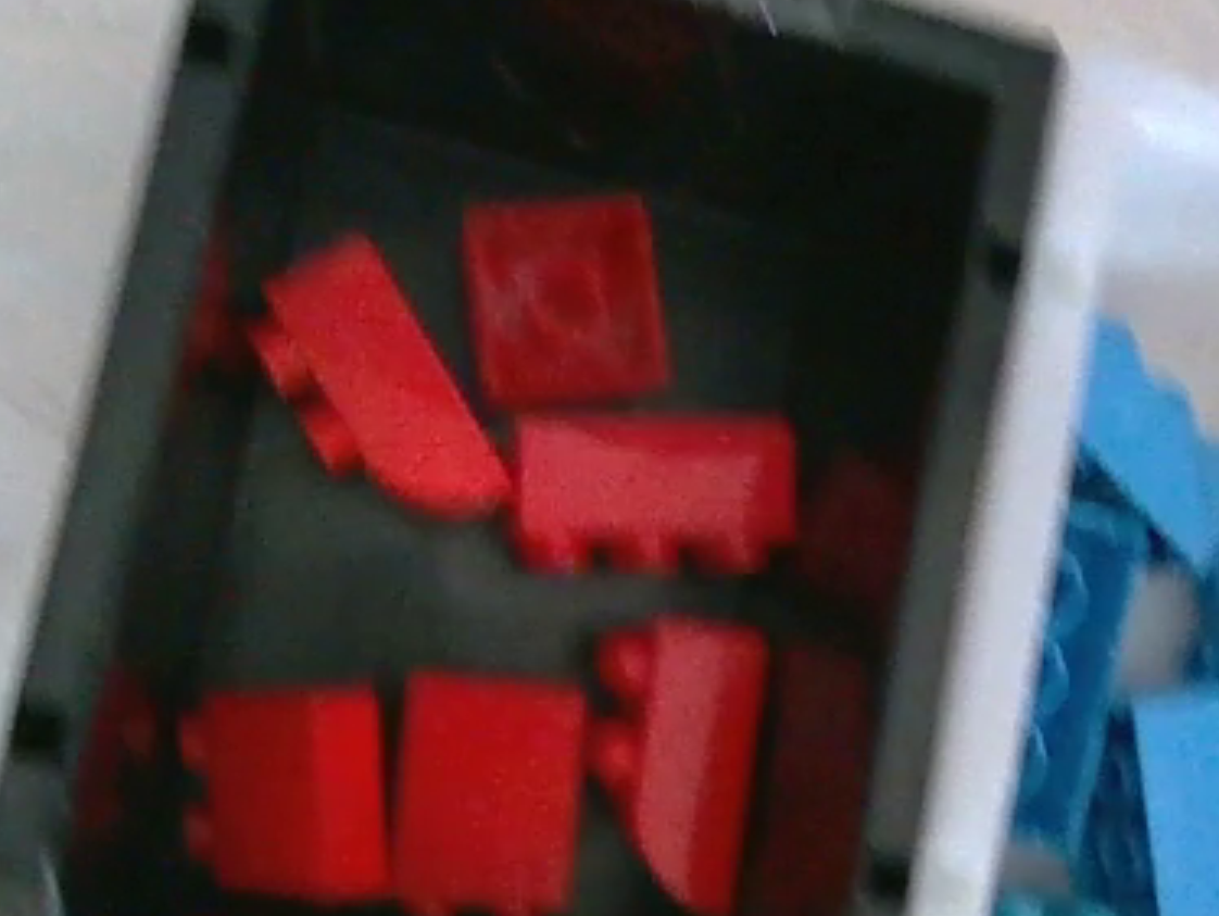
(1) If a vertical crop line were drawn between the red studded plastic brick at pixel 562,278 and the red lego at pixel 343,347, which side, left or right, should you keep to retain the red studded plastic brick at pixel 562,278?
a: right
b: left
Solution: a
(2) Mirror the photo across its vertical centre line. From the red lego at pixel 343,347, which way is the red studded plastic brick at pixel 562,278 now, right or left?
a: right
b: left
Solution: b
